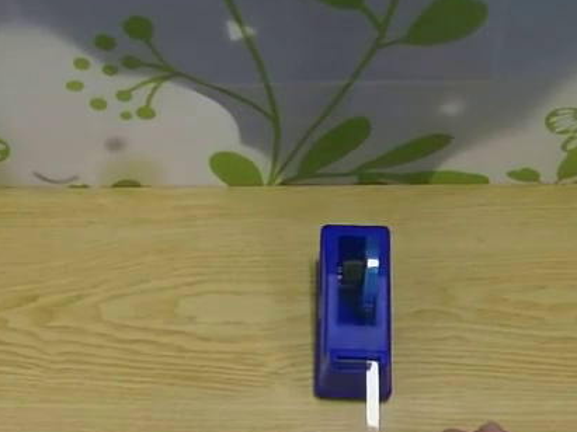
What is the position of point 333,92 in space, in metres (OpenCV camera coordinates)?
(0.038, -0.117, 0.609)

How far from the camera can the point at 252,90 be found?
24.17 inches

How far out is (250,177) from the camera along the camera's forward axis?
70.7 cm

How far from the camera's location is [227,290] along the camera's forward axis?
2.087ft

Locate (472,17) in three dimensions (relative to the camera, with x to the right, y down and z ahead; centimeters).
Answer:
(13.9, -16.7, 54.8)

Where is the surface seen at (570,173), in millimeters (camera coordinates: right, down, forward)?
(277, -46, 711)

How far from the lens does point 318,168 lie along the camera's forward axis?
700mm

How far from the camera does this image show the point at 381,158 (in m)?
0.69

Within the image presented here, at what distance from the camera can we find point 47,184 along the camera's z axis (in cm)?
71.9

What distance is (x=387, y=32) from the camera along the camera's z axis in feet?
1.81

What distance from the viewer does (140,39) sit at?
22.27 inches

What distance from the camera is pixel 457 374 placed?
58.3cm
